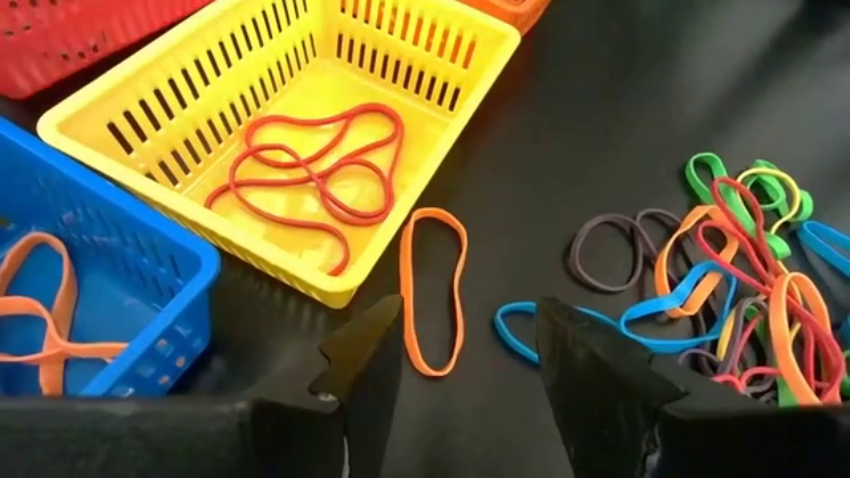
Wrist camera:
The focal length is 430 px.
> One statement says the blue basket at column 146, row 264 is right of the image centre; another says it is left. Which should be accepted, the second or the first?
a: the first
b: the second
b
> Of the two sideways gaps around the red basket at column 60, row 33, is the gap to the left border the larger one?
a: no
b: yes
a
